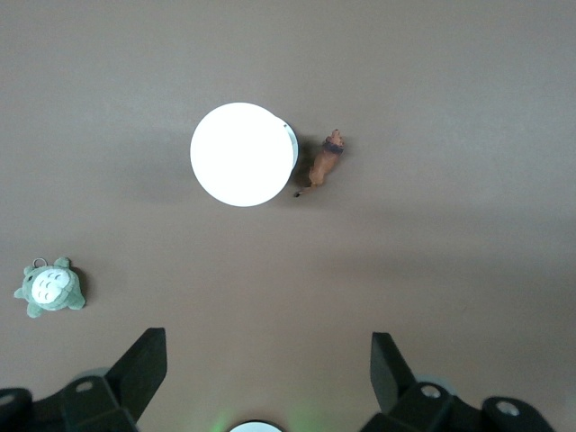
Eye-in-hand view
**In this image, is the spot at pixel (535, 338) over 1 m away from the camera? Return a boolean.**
false

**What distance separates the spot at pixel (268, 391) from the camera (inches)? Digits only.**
27.3

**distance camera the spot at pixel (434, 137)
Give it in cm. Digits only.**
60.7

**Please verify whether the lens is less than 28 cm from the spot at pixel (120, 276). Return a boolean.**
false

